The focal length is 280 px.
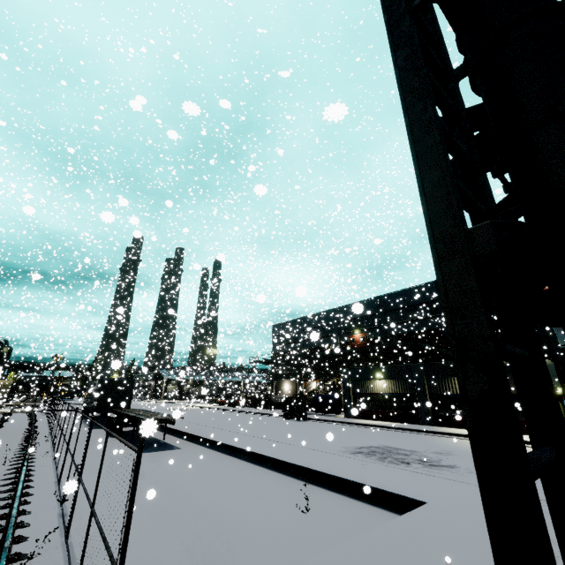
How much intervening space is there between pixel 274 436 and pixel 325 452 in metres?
7.11

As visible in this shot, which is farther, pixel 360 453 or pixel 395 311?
pixel 395 311

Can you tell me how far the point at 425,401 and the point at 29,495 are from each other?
25.3 m

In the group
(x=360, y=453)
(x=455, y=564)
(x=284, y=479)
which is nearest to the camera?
(x=455, y=564)

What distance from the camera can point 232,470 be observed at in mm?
11633

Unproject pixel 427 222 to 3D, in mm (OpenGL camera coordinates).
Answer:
(729, 304, -1419)

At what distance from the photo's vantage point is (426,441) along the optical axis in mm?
17250

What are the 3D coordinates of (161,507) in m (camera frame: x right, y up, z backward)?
(-3.13, -5.80, -7.29)

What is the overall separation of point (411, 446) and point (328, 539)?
11985 millimetres

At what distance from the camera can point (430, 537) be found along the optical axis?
17.6ft

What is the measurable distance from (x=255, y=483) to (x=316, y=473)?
2184 millimetres

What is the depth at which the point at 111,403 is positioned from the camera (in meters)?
24.6

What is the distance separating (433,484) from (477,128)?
9995mm

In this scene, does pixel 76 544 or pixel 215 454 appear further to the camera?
pixel 215 454

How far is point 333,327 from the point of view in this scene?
44.2 metres

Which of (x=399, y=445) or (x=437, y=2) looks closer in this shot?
(x=437, y=2)

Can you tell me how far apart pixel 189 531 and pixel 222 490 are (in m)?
3.44

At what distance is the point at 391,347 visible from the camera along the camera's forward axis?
113ft

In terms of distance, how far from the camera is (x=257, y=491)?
919 centimetres

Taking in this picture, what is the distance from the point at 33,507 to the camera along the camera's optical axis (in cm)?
666

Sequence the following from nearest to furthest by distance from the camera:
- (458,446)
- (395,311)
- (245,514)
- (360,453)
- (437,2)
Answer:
(437,2), (245,514), (360,453), (458,446), (395,311)

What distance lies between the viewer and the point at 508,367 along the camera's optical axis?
20234 millimetres

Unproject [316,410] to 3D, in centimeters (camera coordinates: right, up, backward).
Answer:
(394, -1477, -3272)
